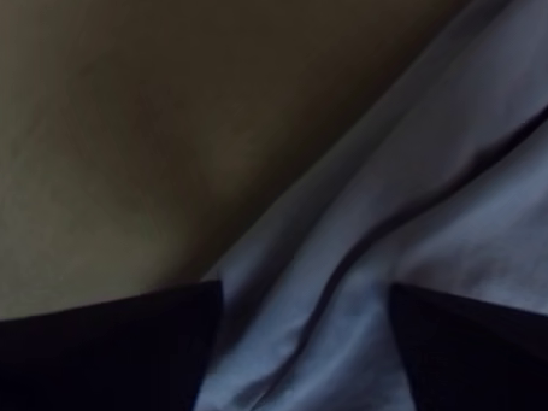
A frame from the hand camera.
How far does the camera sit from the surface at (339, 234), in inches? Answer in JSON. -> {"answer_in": 4.6}
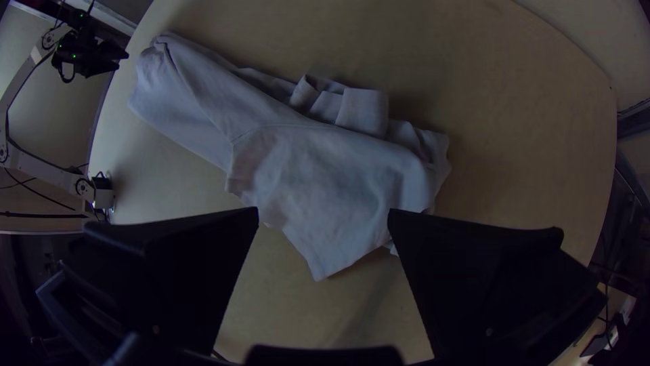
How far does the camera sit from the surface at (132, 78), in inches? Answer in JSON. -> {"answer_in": 16.5}
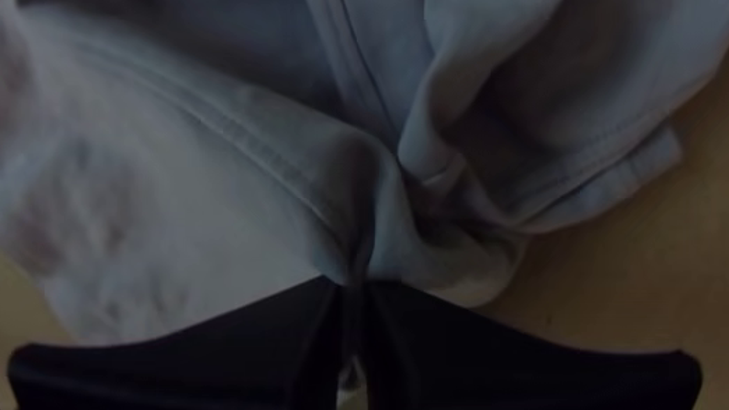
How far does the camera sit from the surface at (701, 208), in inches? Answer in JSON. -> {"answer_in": 6.0}
